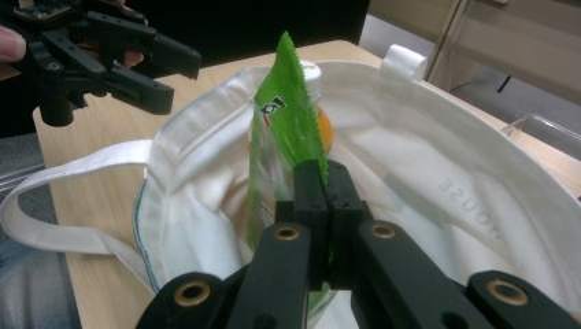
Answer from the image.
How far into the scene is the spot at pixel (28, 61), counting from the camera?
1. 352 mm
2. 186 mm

2.

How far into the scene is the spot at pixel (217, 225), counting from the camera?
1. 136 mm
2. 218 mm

2.

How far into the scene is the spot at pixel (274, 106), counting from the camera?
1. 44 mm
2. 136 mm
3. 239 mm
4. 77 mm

2.

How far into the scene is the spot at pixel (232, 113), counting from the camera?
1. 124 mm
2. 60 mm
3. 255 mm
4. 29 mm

3.

